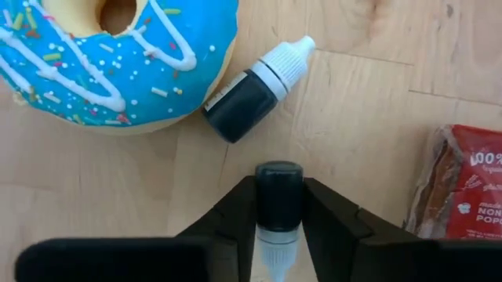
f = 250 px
Q: length the small dark bottle at pixel (246, 100) please
A rough figure will do.
A: 5 cm
